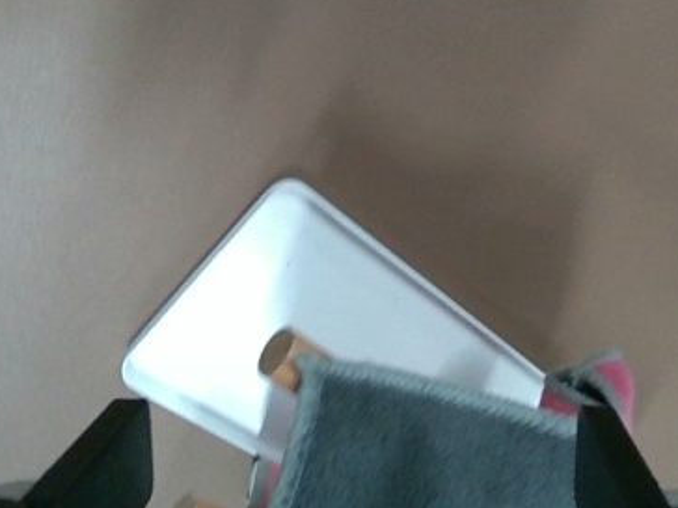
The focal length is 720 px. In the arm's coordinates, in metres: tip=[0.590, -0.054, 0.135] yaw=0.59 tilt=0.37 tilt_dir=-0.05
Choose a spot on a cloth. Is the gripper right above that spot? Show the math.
Cloth: at (425, 495)
Spot straight below the gripper: (340, 380)
Offset right in the picture ~ 0.020 m
Offset up in the picture ~ -0.038 m
Picture right, in the arm's axes = (cos(yaw), sin(yaw)) = (cos(0.59), sin(0.59)) = (0.831, 0.556)
Picture up, in the arm's axes = (-sin(yaw), cos(yaw)) = (-0.556, 0.831)
Move = offset right * picture right + offset up * picture up = 0.020 * (0.831, 0.556) + (-0.038) * (-0.556, 0.831) = (0.038, -0.020) m
New position = tip + move = (0.590, -0.054) + (0.038, -0.020) = (0.628, -0.074) m
Distance to move = sqrt(0.038**2 + (-0.020)**2) = 0.043 m
Lined up (within 0.02 m)? 0.043 >= 0.02, so no
